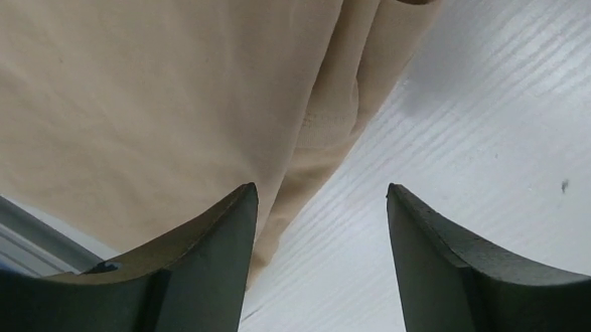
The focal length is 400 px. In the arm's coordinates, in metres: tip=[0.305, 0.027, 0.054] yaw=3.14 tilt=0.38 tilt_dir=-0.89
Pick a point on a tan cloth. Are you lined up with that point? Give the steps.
Tan cloth: at (199, 47)
Going straight down, the gripper lands at: (337, 151)
Error right in the image ~ -0.051 m
Error up in the image ~ 0.046 m
Image right, in the arm's axes = (cos(yaw), sin(yaw)) = (cos(3.14), sin(3.14)) = (-1.000, 0.002)
Image up, in the arm's axes = (-sin(yaw), cos(yaw)) = (-0.002, -1.000)
Move = error right * image right + error up * image up = -0.051 * (-1.000, 0.002) + 0.046 * (-0.002, -1.000) = (0.051, -0.046) m
New position = tip + move = (0.305, 0.027) + (0.051, -0.046) = (0.356, -0.019) m
Length of the move = sqrt(0.051**2 + (-0.046)**2) = 0.069 m
Lined up (within 0.02 m)? 0.069 >= 0.02, so no
